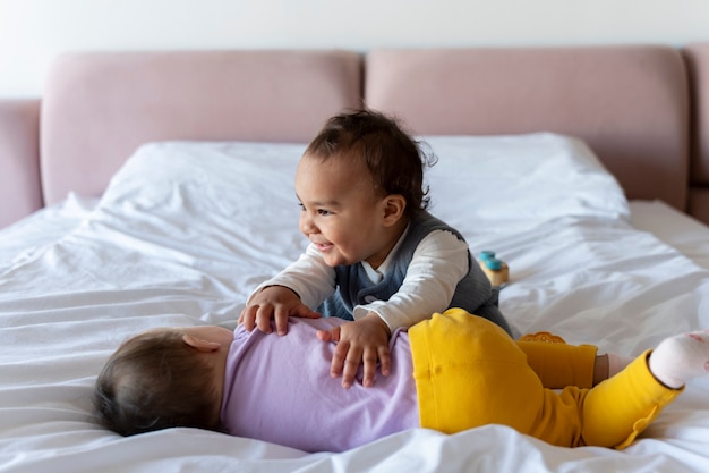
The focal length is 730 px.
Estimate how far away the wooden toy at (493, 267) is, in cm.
151.7
